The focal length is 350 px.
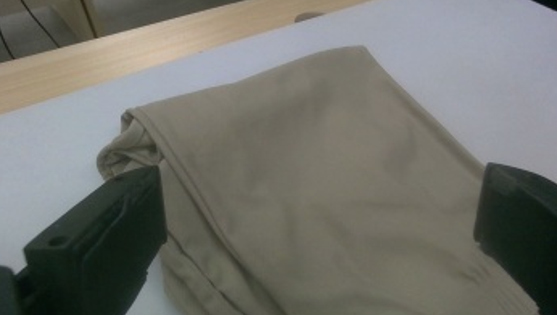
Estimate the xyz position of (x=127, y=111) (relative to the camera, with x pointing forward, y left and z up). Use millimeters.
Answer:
(204, 88, 27)

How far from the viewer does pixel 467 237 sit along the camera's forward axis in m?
0.18

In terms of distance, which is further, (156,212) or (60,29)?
(60,29)

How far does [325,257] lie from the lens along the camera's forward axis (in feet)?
0.54

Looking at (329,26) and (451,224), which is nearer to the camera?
(451,224)

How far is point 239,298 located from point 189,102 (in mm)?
119

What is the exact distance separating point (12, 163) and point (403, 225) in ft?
0.76

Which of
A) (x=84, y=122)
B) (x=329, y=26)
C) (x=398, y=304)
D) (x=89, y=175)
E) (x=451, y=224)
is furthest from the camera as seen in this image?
(x=329, y=26)

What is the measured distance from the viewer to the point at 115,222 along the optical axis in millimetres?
70

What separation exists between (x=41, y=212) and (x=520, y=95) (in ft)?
1.19

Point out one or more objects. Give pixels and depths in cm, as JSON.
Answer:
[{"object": "garment", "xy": [322, 206], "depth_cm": 18.5}]

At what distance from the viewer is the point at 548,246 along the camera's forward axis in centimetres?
6.4

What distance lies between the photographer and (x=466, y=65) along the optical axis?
0.32 m

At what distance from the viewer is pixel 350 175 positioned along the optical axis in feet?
0.65

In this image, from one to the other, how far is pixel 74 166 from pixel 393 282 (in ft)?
0.64

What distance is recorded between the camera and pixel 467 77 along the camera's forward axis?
0.30 m

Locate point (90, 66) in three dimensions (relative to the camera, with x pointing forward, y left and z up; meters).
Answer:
(0.313, 0.168, 0.082)

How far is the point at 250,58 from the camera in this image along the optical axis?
0.30 metres
